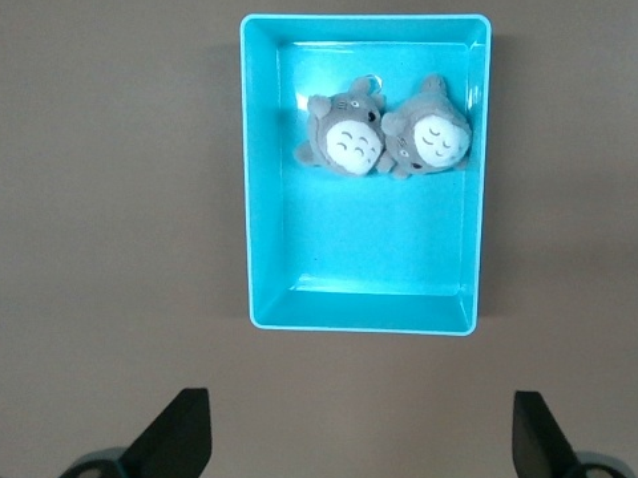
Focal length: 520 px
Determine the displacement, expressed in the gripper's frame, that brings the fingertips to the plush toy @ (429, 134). 47 mm to the right; 124 mm up; 379 mm forward.
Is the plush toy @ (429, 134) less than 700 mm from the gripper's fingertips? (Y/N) Y.
